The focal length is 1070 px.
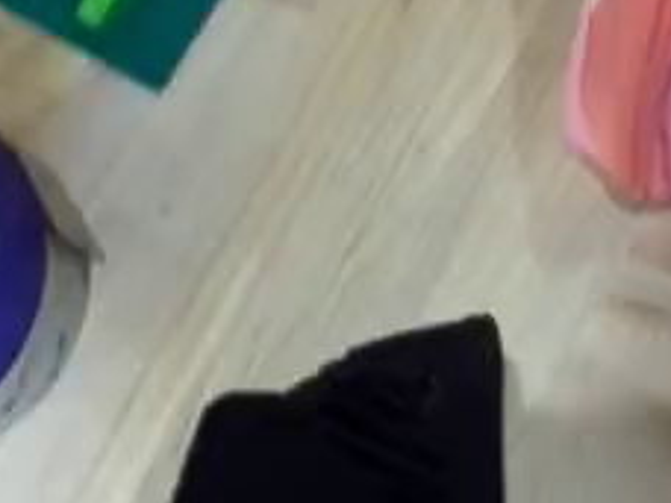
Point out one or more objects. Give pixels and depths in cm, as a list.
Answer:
- purple tape roll (13, 277): 30.9 cm

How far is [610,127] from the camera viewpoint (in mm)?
279

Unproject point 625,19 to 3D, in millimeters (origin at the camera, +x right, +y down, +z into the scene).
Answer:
(73, -59, 263)

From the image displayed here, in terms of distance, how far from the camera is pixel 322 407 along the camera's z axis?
0.524ft

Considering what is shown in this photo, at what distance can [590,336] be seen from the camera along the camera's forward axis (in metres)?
0.305

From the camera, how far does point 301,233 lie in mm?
335

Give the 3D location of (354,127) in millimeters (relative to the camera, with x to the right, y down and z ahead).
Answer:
(7, -39, 338)

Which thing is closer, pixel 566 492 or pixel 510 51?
pixel 566 492

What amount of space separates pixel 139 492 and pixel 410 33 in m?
0.163

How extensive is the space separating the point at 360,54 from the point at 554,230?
8.5 cm

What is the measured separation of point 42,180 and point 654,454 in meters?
0.199

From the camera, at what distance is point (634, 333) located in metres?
0.302

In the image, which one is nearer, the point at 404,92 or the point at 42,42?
the point at 404,92

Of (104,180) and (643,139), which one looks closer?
(643,139)

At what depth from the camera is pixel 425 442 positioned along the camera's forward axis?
6.16 inches

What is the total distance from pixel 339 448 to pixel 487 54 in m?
0.207

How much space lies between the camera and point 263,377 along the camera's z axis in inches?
12.91

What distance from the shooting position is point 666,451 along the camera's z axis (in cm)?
29.2
